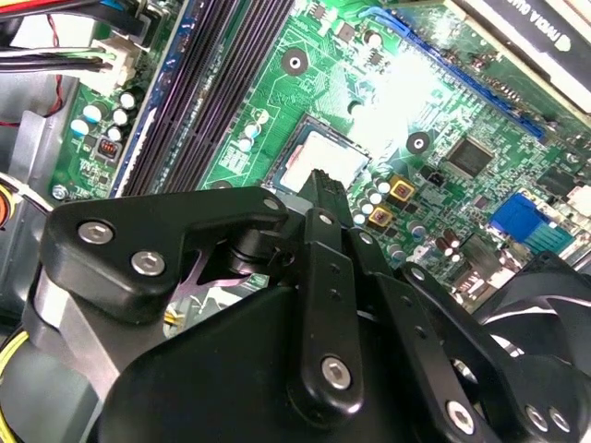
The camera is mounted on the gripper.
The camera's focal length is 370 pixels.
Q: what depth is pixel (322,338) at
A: Roughly 2.8 in from the viewpoint.
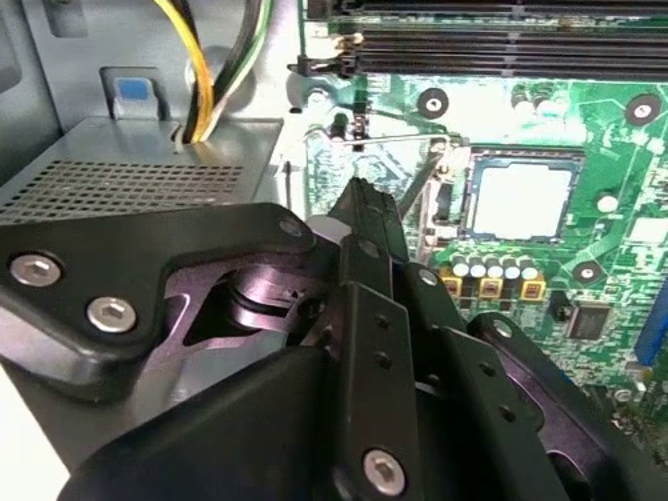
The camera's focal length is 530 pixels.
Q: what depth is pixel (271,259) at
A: Roughly 4.2 in from the viewpoint.
